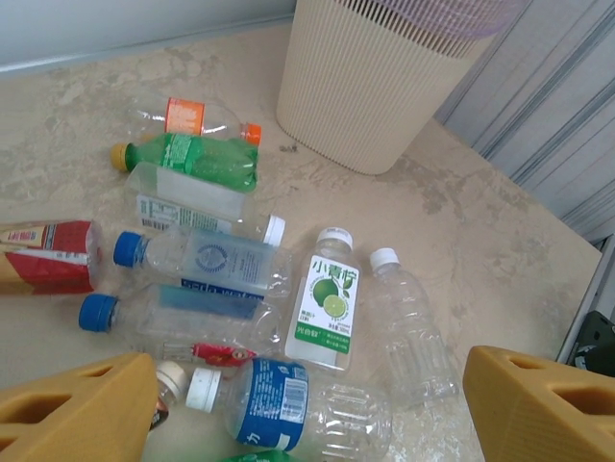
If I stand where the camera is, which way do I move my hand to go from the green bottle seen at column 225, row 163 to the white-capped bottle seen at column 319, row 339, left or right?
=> right
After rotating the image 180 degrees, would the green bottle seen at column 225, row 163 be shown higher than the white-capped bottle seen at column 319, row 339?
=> no
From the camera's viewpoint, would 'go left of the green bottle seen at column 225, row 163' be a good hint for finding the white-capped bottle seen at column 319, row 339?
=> no
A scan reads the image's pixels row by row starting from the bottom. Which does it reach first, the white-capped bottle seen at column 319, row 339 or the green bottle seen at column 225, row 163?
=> the white-capped bottle
